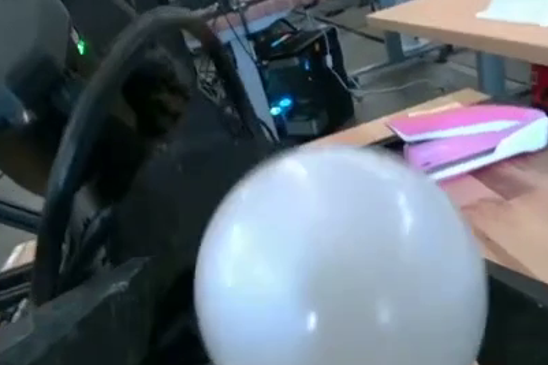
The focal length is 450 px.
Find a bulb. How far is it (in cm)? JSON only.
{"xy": [340, 297], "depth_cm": 7.5}
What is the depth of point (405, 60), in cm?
306.3
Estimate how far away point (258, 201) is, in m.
0.084
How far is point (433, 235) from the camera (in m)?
0.080
